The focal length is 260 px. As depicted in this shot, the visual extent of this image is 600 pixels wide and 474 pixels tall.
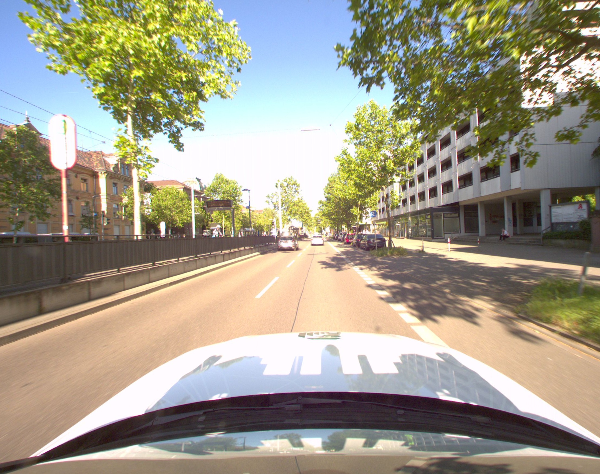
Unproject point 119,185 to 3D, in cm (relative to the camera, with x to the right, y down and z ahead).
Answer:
(-3499, -985, 5316)

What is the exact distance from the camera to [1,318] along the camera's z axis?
14.7ft

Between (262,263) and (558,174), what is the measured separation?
74.6ft

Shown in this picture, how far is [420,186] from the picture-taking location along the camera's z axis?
39019 mm

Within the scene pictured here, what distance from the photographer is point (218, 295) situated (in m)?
6.47

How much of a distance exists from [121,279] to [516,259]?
1491 cm

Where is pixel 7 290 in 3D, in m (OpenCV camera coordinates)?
(-4.72, 0.85, 4.58)

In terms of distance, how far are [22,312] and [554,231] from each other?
2447cm

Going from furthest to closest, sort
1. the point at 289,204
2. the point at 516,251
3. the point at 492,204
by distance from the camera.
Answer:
the point at 289,204 → the point at 492,204 → the point at 516,251

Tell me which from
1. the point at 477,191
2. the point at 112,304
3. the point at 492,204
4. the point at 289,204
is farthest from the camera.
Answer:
the point at 289,204

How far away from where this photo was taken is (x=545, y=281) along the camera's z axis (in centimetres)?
545

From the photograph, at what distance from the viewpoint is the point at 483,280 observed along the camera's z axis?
23.6 ft

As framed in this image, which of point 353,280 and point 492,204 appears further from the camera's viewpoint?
point 492,204

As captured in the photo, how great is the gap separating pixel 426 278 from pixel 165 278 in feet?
26.8

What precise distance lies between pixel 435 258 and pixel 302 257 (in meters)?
7.87

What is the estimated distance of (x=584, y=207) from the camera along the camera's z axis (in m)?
30.9

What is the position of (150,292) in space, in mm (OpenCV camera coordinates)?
(-3805, 1410, 7014)

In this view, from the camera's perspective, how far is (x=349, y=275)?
9150 millimetres

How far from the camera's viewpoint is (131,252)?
758cm

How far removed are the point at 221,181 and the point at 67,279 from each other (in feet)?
147

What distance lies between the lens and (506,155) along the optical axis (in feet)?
20.2

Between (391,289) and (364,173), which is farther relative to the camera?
(364,173)
